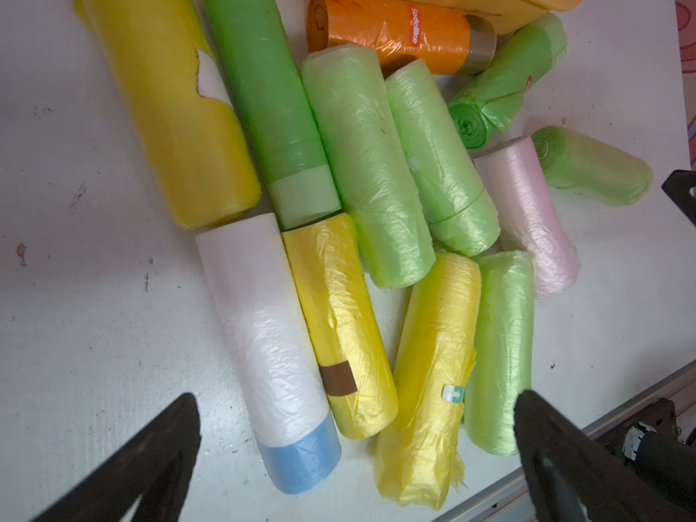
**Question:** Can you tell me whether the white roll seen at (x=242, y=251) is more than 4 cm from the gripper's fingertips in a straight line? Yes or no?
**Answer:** yes

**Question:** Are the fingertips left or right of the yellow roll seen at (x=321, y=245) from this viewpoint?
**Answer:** right

